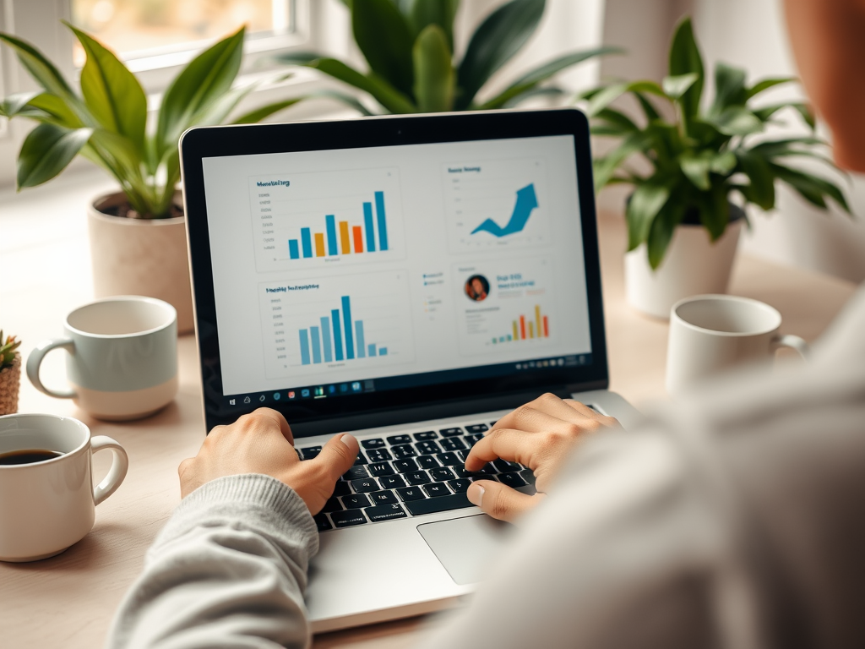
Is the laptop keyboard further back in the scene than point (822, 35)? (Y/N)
Y
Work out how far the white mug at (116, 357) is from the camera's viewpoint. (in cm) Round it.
around 101 cm
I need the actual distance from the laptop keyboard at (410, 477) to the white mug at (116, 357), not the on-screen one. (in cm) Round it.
around 25 cm
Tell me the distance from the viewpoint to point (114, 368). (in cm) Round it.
around 101 cm
